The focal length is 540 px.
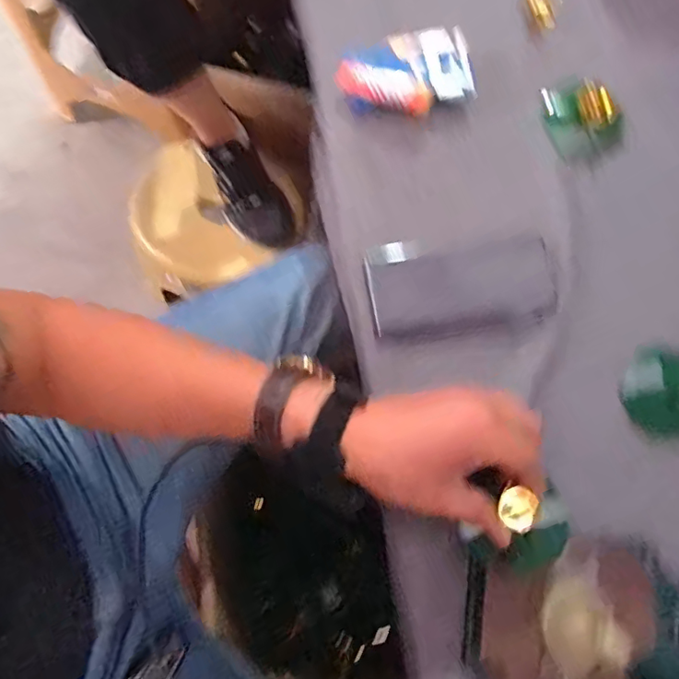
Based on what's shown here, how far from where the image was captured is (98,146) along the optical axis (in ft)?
4.06

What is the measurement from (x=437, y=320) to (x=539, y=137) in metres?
0.21

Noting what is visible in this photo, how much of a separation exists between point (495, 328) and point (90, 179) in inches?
46.48

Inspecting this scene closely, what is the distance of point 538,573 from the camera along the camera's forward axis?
39.2 centimetres

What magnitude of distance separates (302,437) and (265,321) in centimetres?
26.3

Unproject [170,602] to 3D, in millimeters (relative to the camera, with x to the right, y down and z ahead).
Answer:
(-169, 263, 539)

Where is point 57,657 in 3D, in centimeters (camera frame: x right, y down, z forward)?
(-25.2, 28.4, 47.9)

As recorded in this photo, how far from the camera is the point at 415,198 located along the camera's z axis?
542 millimetres

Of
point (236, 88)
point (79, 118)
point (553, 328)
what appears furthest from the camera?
point (79, 118)

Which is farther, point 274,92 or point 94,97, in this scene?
point 94,97

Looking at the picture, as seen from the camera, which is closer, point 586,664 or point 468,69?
point 586,664

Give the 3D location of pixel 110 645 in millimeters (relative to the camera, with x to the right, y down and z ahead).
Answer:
(-212, 282, 496)

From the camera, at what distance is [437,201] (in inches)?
21.32

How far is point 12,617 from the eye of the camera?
478 mm

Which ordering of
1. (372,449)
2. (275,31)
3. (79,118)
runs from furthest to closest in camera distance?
(79,118) → (275,31) → (372,449)

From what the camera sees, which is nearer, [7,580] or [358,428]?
[358,428]

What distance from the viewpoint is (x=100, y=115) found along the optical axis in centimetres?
117.0

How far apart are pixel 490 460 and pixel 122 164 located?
121.3 centimetres

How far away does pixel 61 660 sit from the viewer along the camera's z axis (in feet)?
1.57

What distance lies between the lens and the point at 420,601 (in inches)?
16.07

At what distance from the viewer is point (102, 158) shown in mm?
1265

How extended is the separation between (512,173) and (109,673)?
603 mm

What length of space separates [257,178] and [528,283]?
505 millimetres
